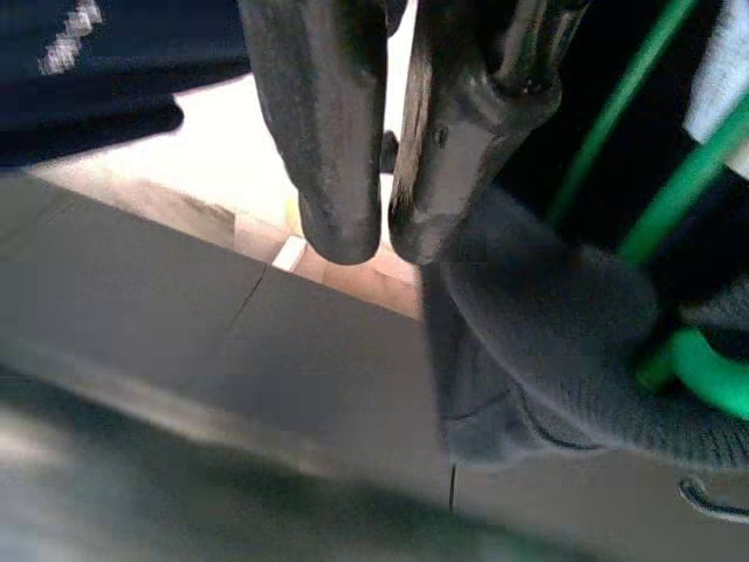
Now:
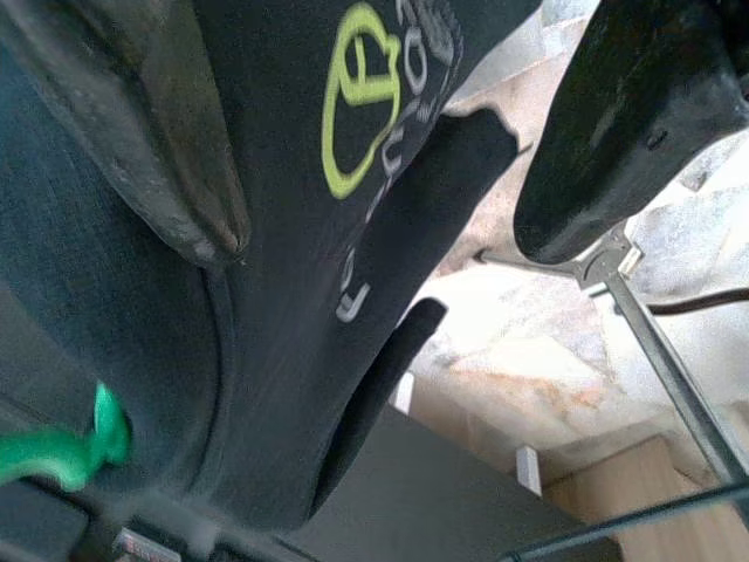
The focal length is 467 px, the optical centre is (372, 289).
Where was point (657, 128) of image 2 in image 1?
on the gripper
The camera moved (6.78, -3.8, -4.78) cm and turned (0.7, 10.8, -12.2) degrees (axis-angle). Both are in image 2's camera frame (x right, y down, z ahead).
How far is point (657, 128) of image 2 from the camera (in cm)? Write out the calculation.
Same point in image 1: it moves with the camera, so can't triangulate
Depth by eye ≈ 6.0 cm
